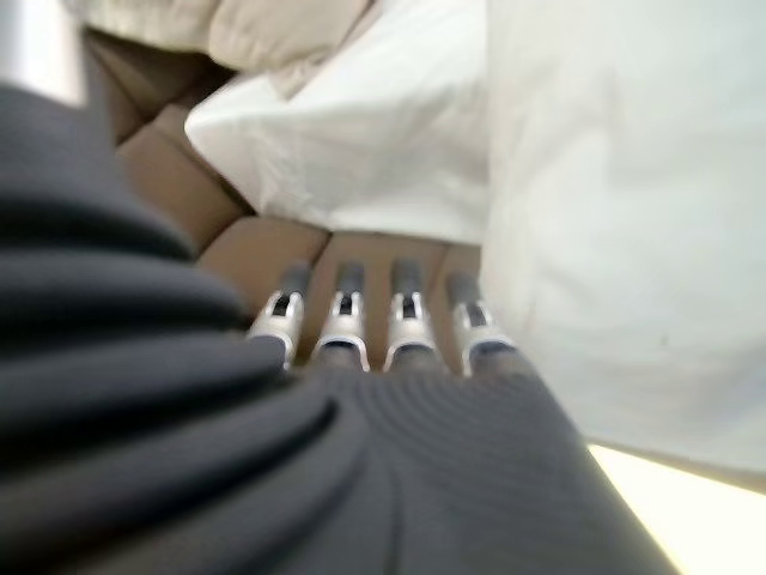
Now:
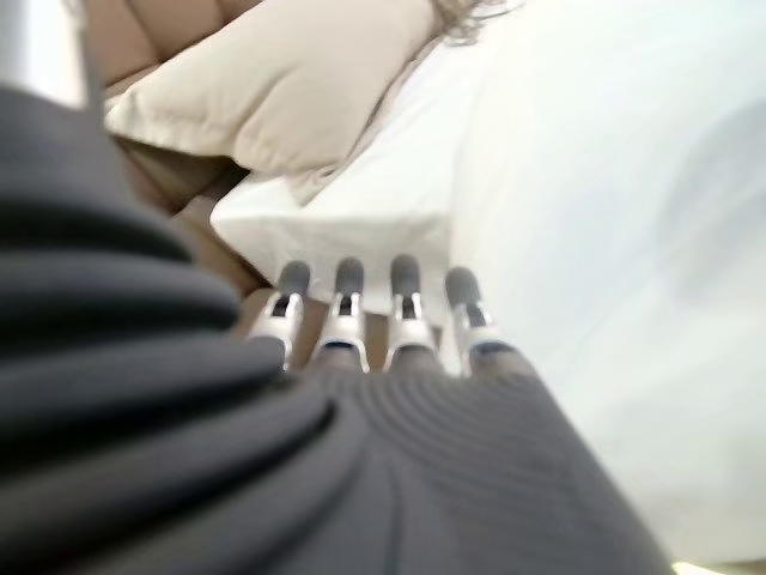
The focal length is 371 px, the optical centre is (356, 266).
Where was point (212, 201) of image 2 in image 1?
[187, 109]
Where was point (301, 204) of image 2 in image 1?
[285, 97]
